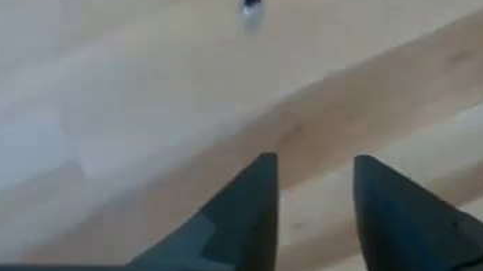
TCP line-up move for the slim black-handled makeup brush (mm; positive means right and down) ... (-25, -23)
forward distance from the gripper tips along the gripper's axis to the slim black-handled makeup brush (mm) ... 129
